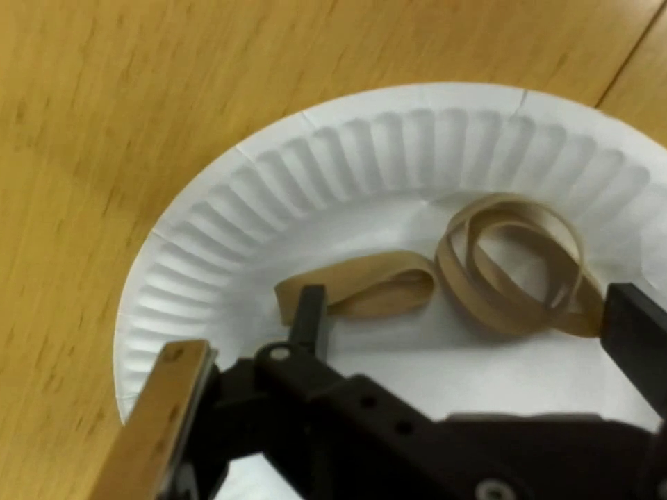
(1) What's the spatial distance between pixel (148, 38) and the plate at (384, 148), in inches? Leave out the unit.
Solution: 3.0
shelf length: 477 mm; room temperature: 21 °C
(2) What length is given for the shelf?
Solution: 477 mm
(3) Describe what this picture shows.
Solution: Tan rubber bands lie on a white paper plate on a wooden surface, with parts of a black gripper in the foreground.
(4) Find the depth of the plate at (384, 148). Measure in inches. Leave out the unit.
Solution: 6.0
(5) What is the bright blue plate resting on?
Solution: The plate is white, and it's on a wooden surface.
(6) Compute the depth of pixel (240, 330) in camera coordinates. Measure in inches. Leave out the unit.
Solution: 7.5
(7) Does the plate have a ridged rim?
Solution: Yes, there are ridges all around the part of its rim that shows.
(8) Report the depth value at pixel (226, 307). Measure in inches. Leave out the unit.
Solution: 7.4
